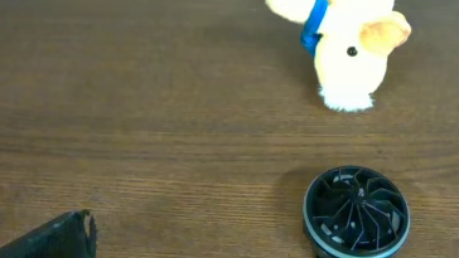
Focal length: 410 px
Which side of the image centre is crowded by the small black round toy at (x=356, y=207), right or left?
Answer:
right
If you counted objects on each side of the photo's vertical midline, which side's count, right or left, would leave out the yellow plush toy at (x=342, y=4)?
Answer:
left
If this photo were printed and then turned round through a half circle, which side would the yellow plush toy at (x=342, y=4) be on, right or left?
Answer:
left
